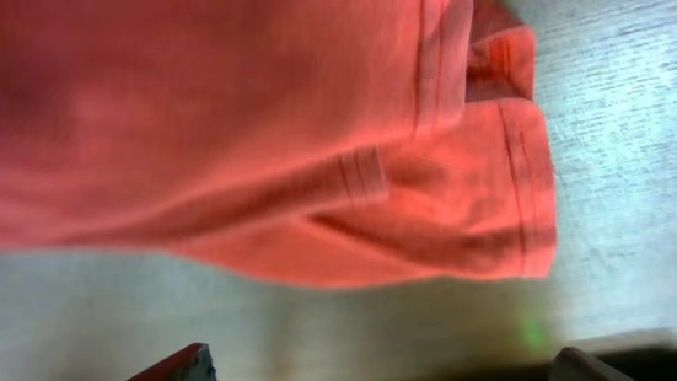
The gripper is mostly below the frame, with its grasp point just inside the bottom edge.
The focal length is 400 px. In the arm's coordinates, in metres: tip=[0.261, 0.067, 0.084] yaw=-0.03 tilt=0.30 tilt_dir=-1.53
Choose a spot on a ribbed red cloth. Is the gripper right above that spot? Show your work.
Ribbed red cloth: at (291, 140)
Going straight down, the gripper lands at: (379, 184)
Offset right in the picture ≈ -0.029 m
Offset up in the picture ≈ 0.021 m
Picture right, in the arm's axes = (cos(yaw), sin(yaw)) = (cos(-0.03), sin(-0.03)) = (1.000, -0.030)
Picture up, in the arm's axes = (-sin(yaw), cos(yaw)) = (0.030, 1.000)
Move = offset right × picture right + offset up × picture up = -0.029 × (1.000, -0.030) + 0.021 × (0.030, 1.000) = (-0.028, 0.022) m
New position = tip + move = (0.261, 0.067) + (-0.028, 0.022) = (0.233, 0.089) m
Length of the move = √((-0.028)² + 0.022²) = 0.036 m
Lined up (within 0.02 m)? 0.036 ≥ 0.02, so no
